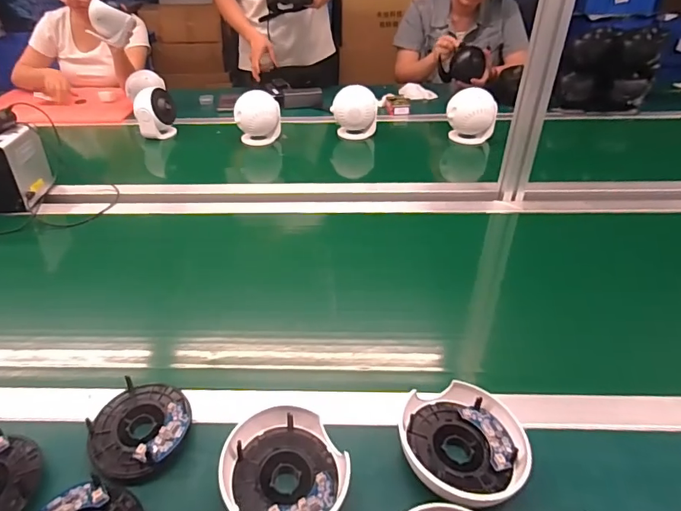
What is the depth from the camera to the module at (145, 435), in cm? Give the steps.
Edges: (177, 388), (98, 474)
Physical size across the view ≈ 12.3 cm
Size in pixels = sqrt((177 - 98)^2 + (474 - 388)^2) = 117 px
Focal length ≈ 440 px
Distance = focal length * physical size / size in pixels = 440 * 12.3 / 117 = 46.3 cm
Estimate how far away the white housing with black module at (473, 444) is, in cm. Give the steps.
Edges: (400, 444), (531, 445)
Physical size across the view ≈ 12.8 cm
Size in pixels = sqrt((531 - 400)^2 + (445 - 444)^2) = 131 px
Distance = focal length * physical size / size in pixels = 440 * 12.8 / 131 = 43.0 cm
